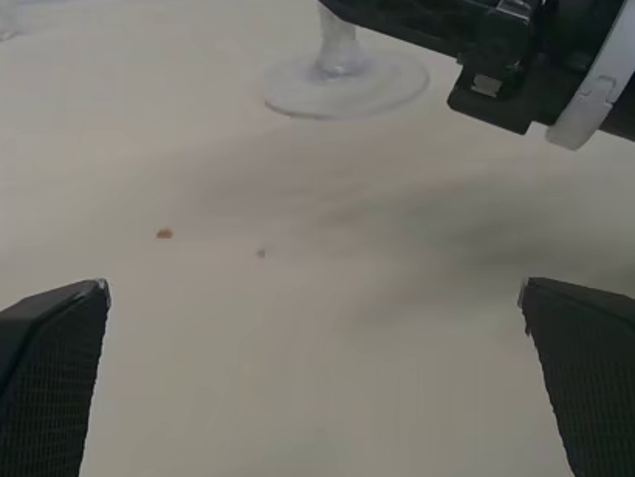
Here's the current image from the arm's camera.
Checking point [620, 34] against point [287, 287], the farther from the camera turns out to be point [287, 287].
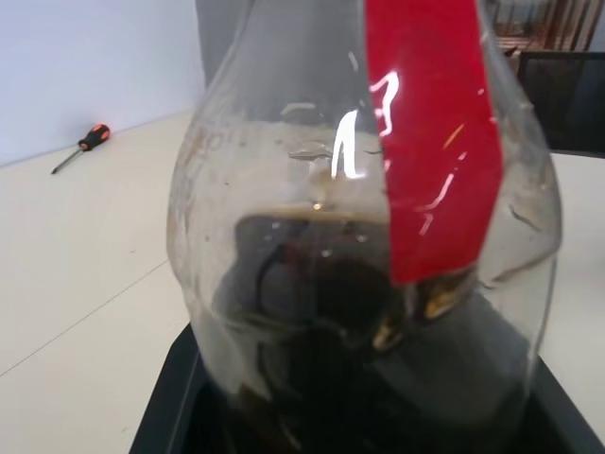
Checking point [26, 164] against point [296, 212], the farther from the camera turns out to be point [26, 164].
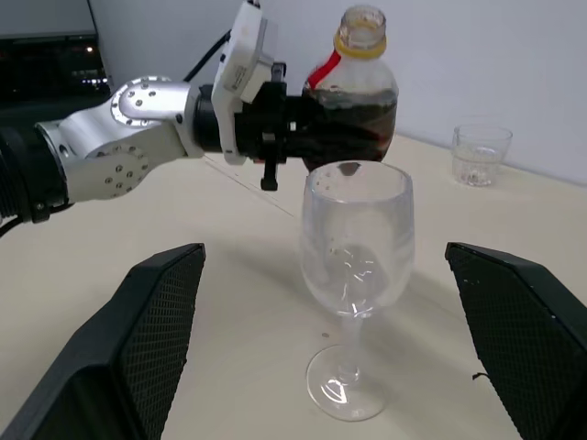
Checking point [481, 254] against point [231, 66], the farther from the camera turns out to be point [231, 66].
